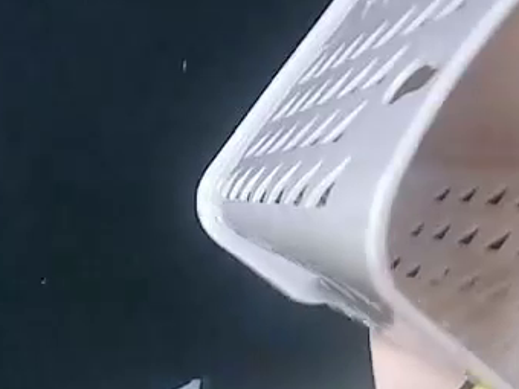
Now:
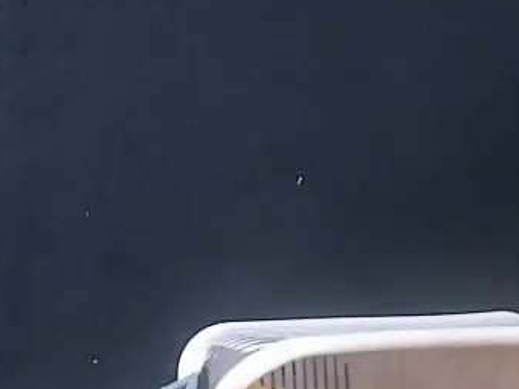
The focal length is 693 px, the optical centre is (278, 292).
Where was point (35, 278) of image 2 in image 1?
out of view
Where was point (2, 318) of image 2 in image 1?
out of view
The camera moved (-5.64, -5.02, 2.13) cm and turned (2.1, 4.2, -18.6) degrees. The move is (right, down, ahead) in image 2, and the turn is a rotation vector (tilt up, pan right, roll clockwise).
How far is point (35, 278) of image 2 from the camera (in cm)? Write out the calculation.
In image 1: out of view, so can't triangulate
Depth ≈ 25.4 cm
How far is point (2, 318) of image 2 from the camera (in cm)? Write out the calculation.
In image 1: out of view, so can't triangulate
Depth ≈ 25.2 cm
